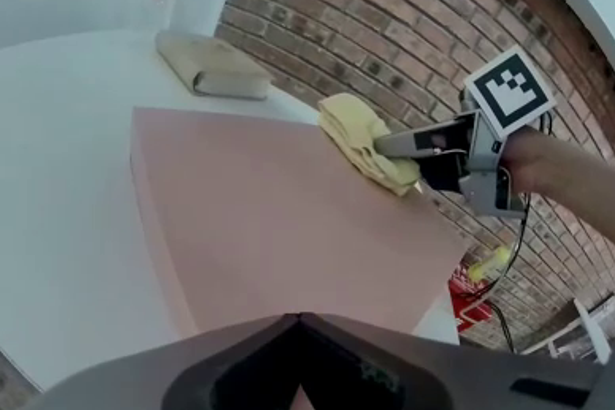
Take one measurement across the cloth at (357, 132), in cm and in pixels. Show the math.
Real size ≈ 15.3 cm
Opposite edges: (325, 100), (411, 186)
Apparent size = √((411 − 325)² + (186 − 100)²) = 122 px
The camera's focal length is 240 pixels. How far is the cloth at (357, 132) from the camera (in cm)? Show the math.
Distance = focal length × real size ÷ apparent size = 240 × 15.3 ÷ 122 = 30.1 cm
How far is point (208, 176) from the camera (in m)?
0.16
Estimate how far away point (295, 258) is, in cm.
14.9
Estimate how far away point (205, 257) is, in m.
0.13
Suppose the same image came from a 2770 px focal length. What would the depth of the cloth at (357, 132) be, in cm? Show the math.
Distance = focal length × real size ÷ apparent size = 2770 × 15.3 ÷ 122 = 347.4 cm
